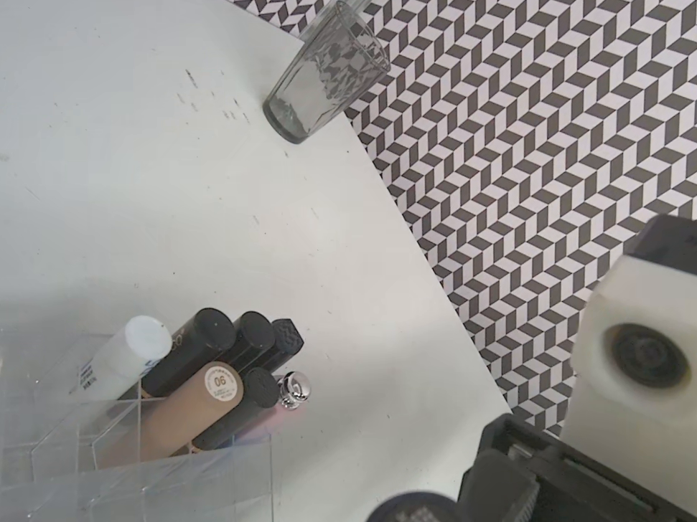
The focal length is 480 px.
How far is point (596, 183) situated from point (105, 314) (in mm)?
604

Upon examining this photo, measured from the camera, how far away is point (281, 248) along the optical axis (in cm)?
49.7

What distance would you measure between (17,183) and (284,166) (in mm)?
298

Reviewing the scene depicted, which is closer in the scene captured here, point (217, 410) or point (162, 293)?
point (217, 410)

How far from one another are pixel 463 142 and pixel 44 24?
521 millimetres

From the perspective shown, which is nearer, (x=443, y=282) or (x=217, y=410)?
(x=217, y=410)

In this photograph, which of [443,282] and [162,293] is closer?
[162,293]

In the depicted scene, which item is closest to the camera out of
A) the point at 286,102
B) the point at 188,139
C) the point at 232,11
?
the point at 188,139

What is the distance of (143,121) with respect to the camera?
444 millimetres

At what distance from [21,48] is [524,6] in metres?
0.595

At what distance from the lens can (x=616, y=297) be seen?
108 mm

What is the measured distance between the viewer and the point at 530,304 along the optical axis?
0.697 meters

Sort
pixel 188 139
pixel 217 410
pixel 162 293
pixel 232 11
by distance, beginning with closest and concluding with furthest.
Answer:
1. pixel 217 410
2. pixel 162 293
3. pixel 188 139
4. pixel 232 11

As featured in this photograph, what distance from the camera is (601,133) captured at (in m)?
0.629

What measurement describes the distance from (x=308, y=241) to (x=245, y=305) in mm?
143

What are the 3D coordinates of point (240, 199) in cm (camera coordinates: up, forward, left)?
(5.4, 49.0, 10.0)

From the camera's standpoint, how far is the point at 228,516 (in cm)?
30.0

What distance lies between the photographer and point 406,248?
74.9 cm

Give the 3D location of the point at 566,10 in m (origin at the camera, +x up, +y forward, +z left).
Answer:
(0.322, 0.642, -0.303)

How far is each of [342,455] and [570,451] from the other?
0.276 m

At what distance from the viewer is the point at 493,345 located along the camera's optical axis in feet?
2.395

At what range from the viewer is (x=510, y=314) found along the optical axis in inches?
28.04

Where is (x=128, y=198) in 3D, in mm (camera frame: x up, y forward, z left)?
(42, 385, 161)
